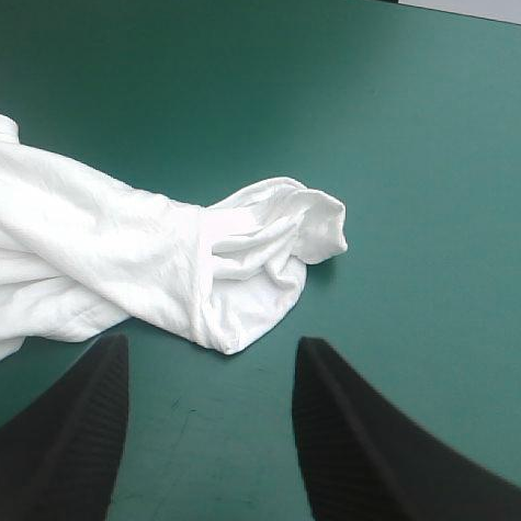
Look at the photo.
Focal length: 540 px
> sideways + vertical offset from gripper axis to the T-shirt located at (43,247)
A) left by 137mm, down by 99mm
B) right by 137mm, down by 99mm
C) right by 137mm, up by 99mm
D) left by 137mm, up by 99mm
A) left by 137mm, down by 99mm
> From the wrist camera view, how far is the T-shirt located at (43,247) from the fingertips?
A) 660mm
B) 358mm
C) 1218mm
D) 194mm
B) 358mm
